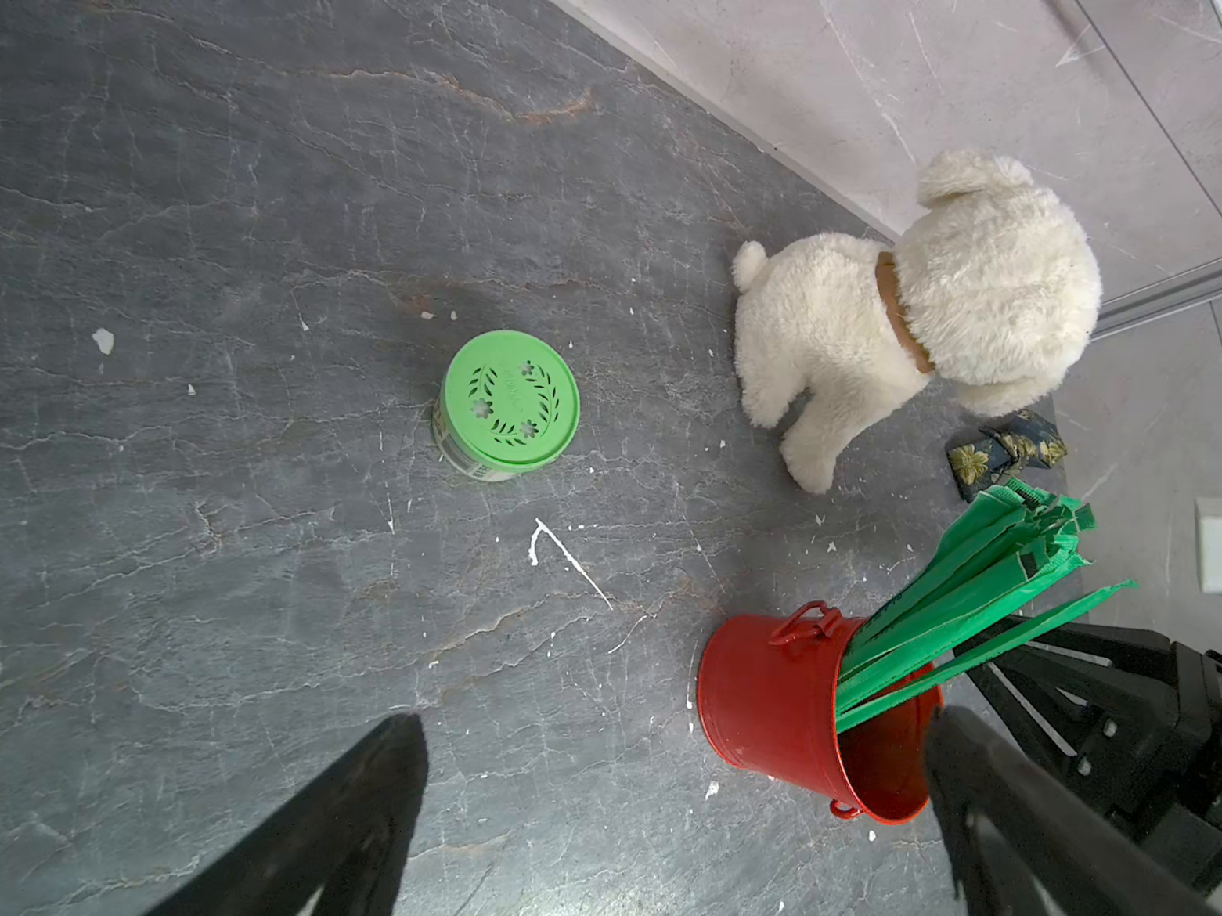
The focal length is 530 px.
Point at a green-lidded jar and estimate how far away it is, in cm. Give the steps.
Pixel: (509, 396)
Opposite edges: (442, 388), (576, 429)
Apparent size = sqrt((576 - 442)^2 + (429 - 388)^2) = 140 px
True size ≈ 6.6 cm
Depth = focal length * true size / apparent size = 530 * 6.6 / 140 = 25.0 cm
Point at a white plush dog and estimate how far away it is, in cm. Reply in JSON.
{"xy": [994, 265], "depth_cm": 30.0}
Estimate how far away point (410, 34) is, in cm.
32.7
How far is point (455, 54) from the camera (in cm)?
34.2
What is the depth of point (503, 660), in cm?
28.0
